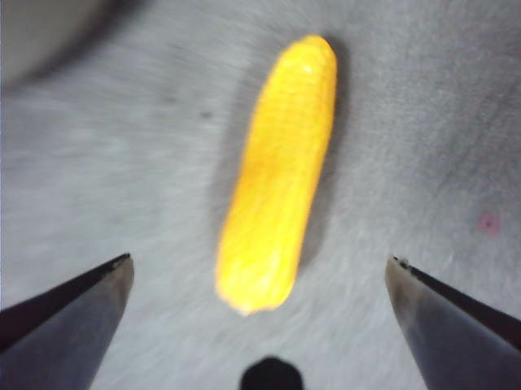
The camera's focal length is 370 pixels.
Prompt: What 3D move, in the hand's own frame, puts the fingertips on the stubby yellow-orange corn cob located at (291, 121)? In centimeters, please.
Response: 1.2 right; 4.2 up; 6.0 forward

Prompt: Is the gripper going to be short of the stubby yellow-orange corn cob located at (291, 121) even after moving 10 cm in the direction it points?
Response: no

